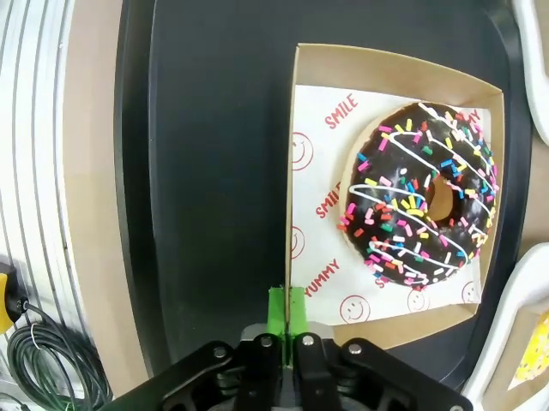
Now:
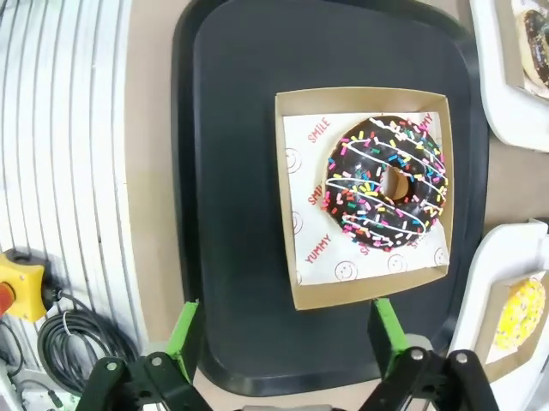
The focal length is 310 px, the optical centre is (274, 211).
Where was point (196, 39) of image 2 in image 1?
out of view
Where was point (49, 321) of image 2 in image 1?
[18, 332]
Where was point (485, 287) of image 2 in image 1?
[511, 314]
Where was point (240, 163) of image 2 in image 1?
[210, 160]
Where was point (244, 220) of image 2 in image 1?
[216, 239]
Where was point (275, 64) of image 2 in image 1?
[262, 25]
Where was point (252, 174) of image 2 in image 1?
[226, 176]
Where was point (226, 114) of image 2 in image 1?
[191, 92]
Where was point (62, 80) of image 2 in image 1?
[28, 64]
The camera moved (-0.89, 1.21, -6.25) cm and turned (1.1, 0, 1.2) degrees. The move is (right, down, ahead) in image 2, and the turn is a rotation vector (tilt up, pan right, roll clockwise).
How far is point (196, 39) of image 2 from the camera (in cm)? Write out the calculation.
Match in image 1: out of view, so can't triangulate
Estimated depth ≈ 19.2 cm
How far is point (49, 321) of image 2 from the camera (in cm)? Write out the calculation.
Match in image 1: (18, 332)
Lens distortion: too large to triangulate
Estimated depth ≈ 33.1 cm
